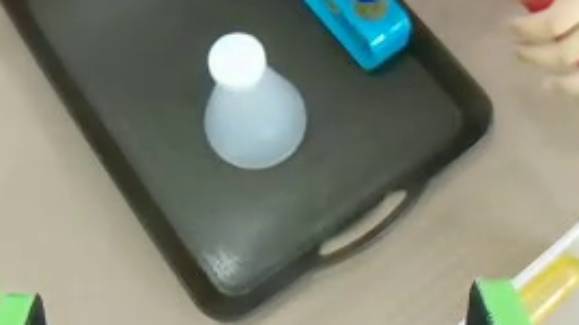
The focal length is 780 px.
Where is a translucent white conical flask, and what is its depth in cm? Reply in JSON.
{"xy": [257, 117], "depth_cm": 57.1}
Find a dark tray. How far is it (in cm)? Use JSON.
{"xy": [123, 3], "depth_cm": 71.6}
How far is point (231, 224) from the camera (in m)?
0.629
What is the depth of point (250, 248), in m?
0.619
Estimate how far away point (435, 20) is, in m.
0.679
